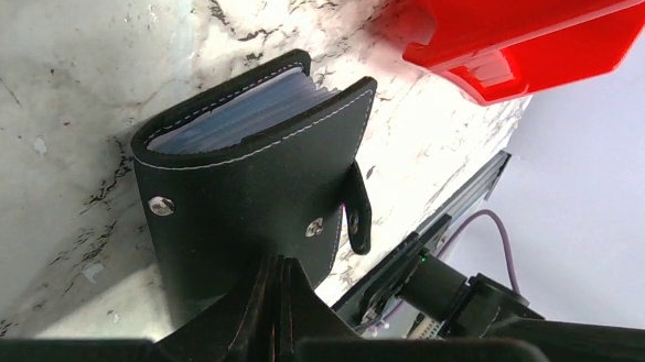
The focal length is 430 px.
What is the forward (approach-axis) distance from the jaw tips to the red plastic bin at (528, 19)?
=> ~46 mm
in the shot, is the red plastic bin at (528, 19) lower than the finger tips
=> No
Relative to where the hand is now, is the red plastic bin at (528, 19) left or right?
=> Right
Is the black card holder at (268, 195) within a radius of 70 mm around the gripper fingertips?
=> Yes
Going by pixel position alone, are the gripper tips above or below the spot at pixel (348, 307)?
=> Above
